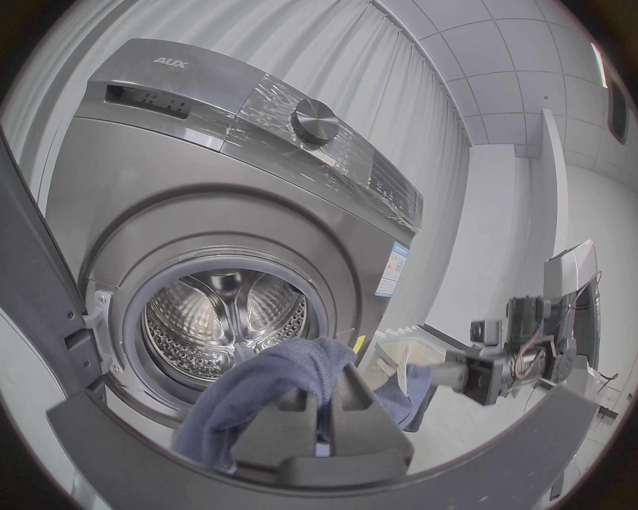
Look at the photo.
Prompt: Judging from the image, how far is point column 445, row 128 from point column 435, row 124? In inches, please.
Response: 11 inches

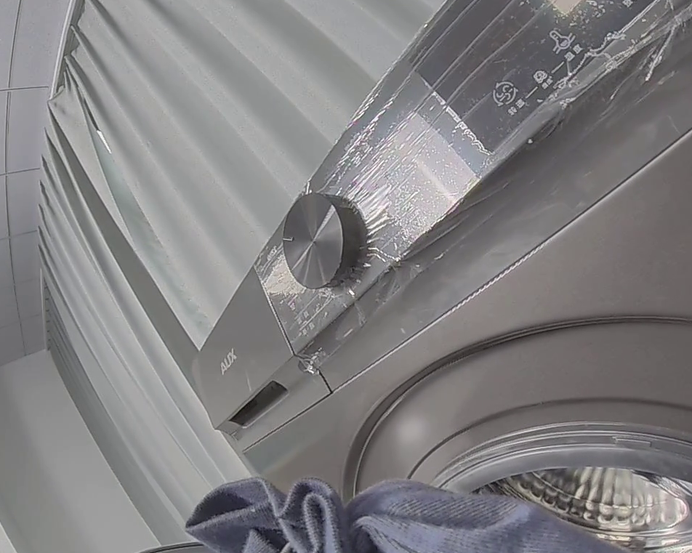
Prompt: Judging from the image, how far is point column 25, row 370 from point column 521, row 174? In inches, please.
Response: 178 inches

